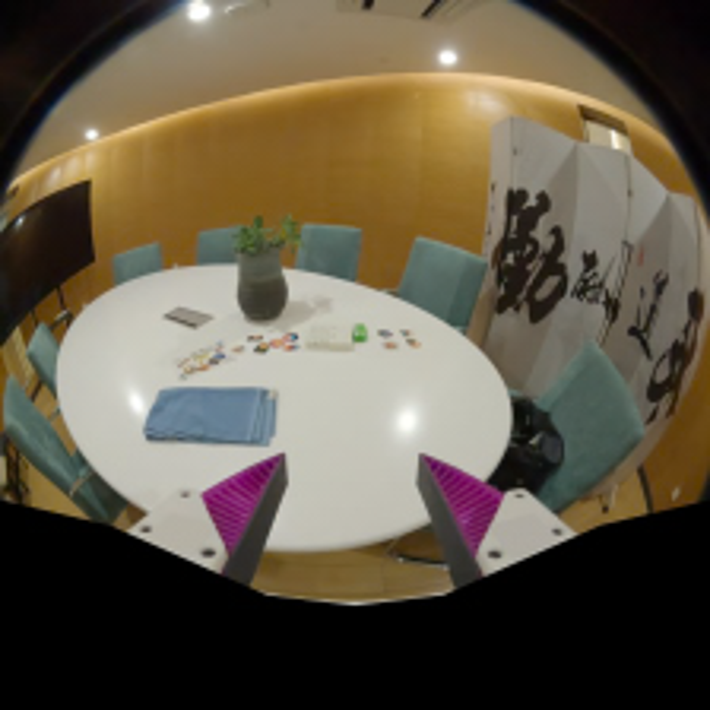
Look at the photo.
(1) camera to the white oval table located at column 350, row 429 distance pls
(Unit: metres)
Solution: 0.63 meters.
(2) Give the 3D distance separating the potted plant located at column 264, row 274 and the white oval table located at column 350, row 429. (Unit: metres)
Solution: 0.63 meters.
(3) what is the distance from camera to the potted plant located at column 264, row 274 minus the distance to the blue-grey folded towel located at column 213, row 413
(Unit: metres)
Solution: 0.32 meters.
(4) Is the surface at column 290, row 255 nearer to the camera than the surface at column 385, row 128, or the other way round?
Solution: The surface at column 385, row 128.
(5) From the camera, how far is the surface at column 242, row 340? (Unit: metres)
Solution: 0.92 meters.
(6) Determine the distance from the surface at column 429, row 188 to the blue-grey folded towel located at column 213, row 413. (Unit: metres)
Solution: 2.70 meters.
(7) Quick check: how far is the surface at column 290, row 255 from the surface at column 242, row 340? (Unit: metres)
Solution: 2.56 meters.
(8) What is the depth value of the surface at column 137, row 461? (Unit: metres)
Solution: 0.47 meters.
